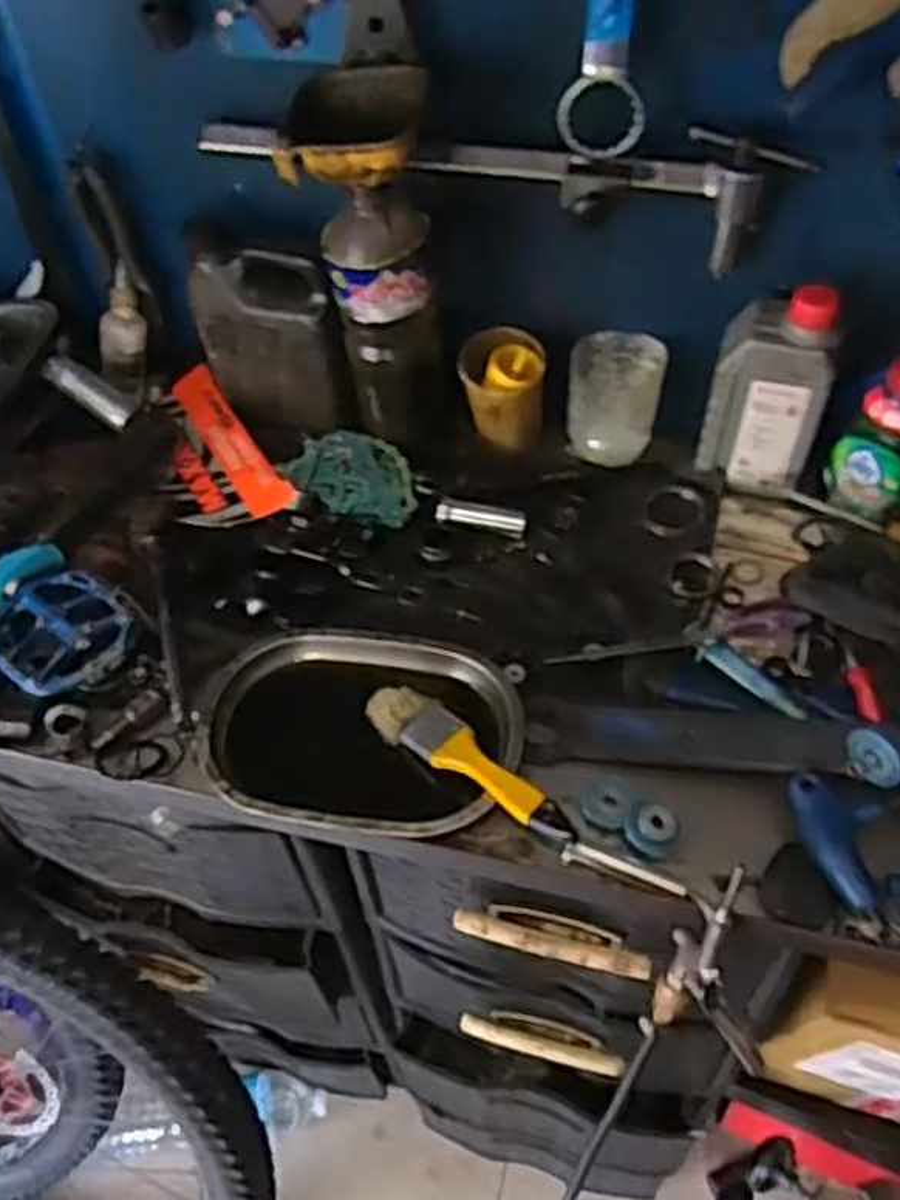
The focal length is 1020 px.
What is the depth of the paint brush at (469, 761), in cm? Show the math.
Opposite edges: (367, 702), (577, 831)
Real size across the view: about 16.3 cm
Size in the image = sqrt((577 - 367)^2 + (831 - 702)^2) = 246 px
Distance from the camera = focal length * real size / size in the image = 1020 * 16.3 / 246 = 67.6 cm
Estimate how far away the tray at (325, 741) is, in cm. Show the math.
Opposite edges: (202, 711), (521, 764)
Real size across the view: about 22.4 cm
Size in the image = sqrt((521 - 202)^2 + (764 - 711)^2) = 323 px
Distance from the camera = focal length * real size / size in the image = 1020 * 22.4 / 323 = 70.7 cm
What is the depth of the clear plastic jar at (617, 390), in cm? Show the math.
Opposite edges: (617, 331), (617, 467)
Real size across the view: about 11.3 cm
Size in the image = 467 - 331 = 136 px
Distance from the camera = focal length * real size / size in the image = 1020 * 11.3 / 136 = 84.8 cm
